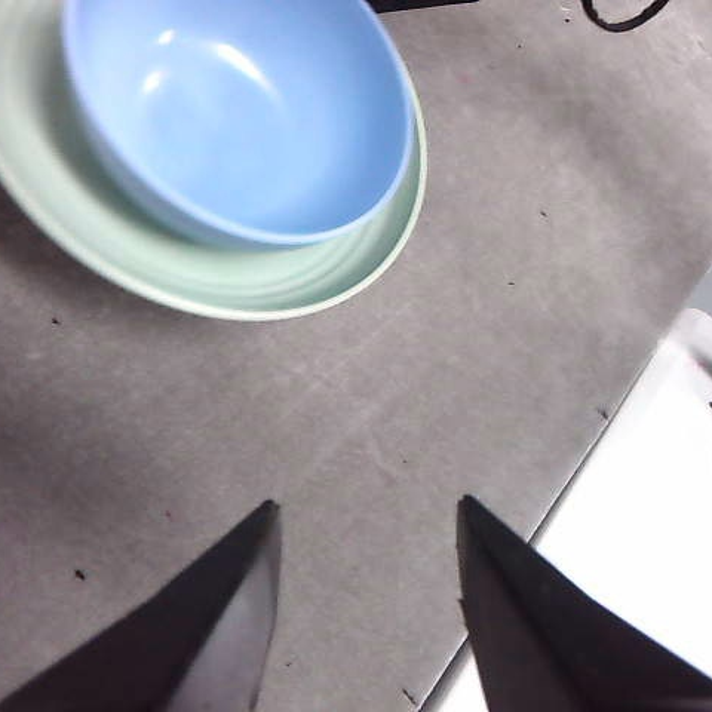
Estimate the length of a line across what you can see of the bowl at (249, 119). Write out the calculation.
Physical size: about 16.4 cm
Opposite edges: (82, 123), (413, 123)
Apparent size = 413 - 82 = 331 px
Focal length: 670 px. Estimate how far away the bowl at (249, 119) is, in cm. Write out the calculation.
Depth = focal length * physical size / apparent size = 670 * 16.4 / 331 = 33.2 cm
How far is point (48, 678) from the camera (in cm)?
7.1
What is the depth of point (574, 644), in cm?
7.5
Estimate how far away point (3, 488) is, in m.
0.29
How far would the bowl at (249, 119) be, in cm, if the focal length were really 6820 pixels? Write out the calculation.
Depth = focal length * physical size / apparent size = 6820 * 16.4 / 331 = 337.9 cm
